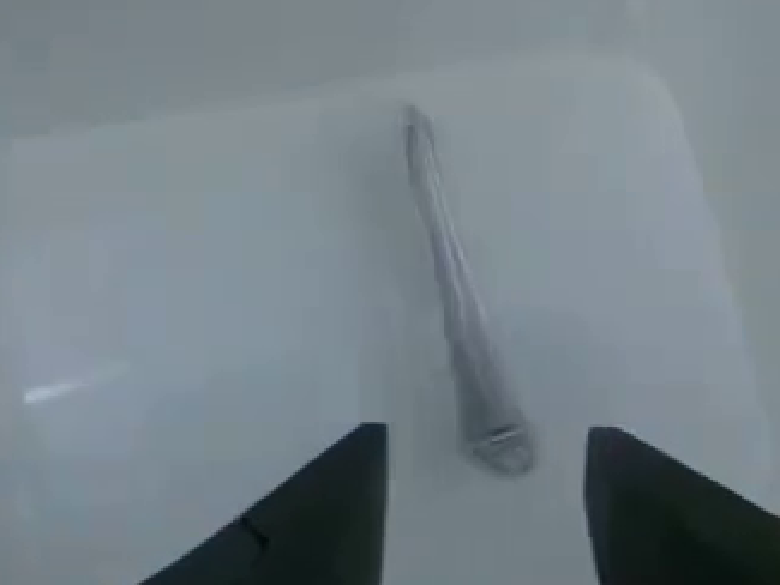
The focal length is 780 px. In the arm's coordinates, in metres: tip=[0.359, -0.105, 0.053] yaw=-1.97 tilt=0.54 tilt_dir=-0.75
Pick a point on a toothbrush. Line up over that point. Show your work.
Toothbrush: pixel (495, 432)
Where the gripper would land: (422, 448)
Error right in the image ~ 0.016 m
Error up in the image ~ 0.003 m
Image right, in the arm's axes = (cos(yaw), sin(yaw)) = (cos(-1.97), sin(-1.97)) = (-0.389, -0.921)
Image up, in the arm's axes = (-sin(yaw), cos(yaw)) = (0.921, -0.389)
Move = error right * image right + error up * image up = 0.016 * (-0.389, -0.921) + 0.003 * (0.921, -0.389) = (-0.003, -0.016) m
Target = tip + move = (0.359, -0.105) + (-0.003, -0.016) = (0.356, -0.121) m
Distance to move = sqrt((-0.003)**2 + (-0.016)**2) = 0.016 m
Already lined up (within 0.02 m)? 0.016 < 0.02, so yes
